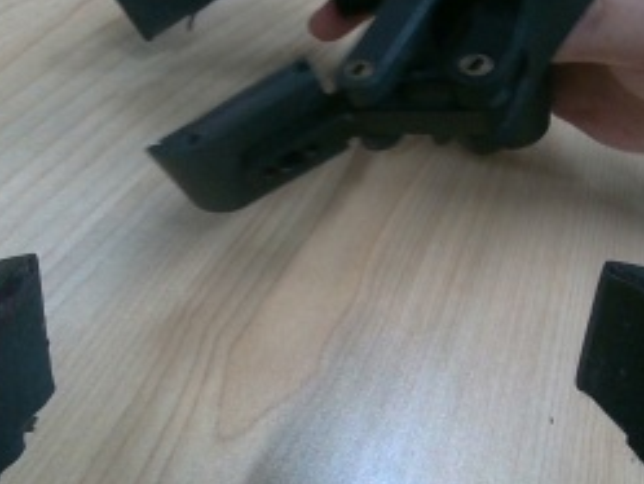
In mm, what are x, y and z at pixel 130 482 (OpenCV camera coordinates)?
(-42, 52, 116)

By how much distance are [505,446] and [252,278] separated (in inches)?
3.32

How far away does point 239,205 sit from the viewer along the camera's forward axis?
13.2cm

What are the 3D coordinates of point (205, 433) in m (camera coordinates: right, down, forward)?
(-0.028, 0.045, 0.129)

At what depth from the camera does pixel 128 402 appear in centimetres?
12.6

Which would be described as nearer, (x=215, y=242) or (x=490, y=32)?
(x=490, y=32)

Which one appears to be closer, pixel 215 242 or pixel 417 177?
pixel 215 242

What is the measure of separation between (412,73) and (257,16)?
0.476 feet

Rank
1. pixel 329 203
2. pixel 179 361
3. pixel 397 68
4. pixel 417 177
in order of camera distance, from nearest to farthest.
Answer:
pixel 397 68 < pixel 179 361 < pixel 329 203 < pixel 417 177

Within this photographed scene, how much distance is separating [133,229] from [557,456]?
13.6 centimetres

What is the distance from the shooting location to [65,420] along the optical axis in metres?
0.118

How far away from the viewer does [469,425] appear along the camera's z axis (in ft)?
0.520

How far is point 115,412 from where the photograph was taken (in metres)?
0.123

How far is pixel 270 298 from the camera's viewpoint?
0.520 ft

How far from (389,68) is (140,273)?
8.3 centimetres

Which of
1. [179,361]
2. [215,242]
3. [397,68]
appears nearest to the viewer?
[397,68]

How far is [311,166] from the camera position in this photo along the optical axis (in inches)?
5.03

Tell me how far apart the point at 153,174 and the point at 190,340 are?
0.185 ft

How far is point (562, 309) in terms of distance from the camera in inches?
7.91

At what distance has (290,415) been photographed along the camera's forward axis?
140 millimetres

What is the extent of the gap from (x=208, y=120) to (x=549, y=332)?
0.441ft

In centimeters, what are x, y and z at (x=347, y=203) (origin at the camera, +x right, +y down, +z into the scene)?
(0.8, -1.3, 19.3)

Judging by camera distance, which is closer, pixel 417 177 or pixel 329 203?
pixel 329 203
